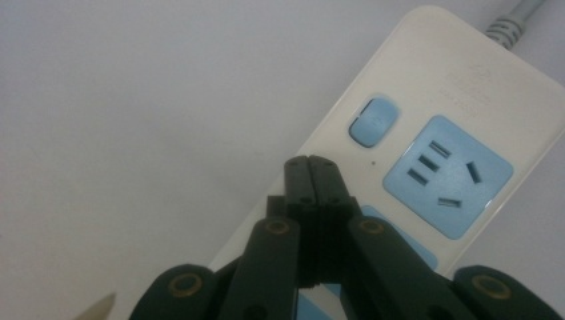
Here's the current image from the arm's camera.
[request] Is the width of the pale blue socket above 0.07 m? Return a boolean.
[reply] False
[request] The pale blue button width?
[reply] 0.012 m
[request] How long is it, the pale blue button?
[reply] 0.019 m
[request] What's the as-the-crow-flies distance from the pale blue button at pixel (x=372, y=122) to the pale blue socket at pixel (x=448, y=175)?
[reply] 0.034 m
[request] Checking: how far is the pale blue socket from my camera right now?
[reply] 0.106 m
